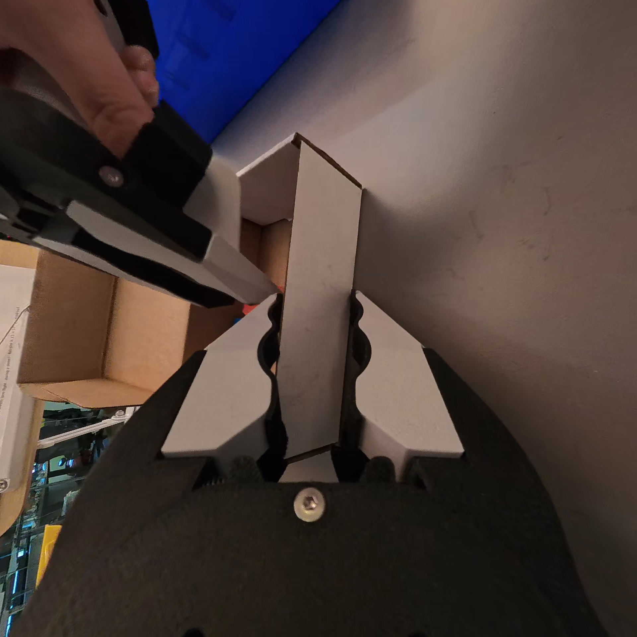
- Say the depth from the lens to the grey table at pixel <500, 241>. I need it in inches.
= 4.2
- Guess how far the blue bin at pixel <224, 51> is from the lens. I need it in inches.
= 9.3
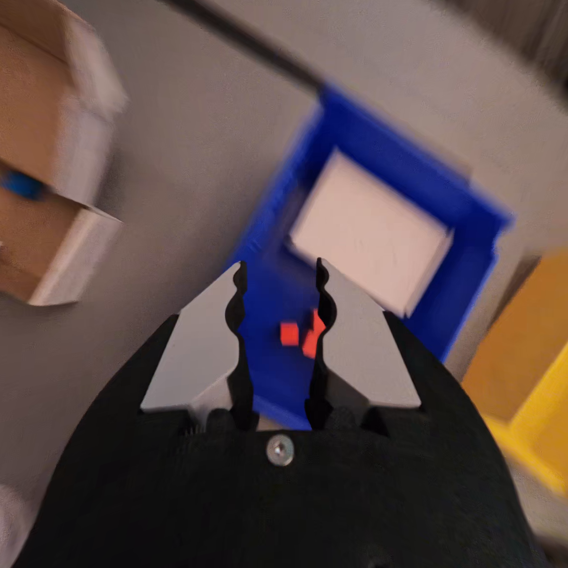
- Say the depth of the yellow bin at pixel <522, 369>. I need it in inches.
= 11.8
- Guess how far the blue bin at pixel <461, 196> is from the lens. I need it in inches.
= 9.0
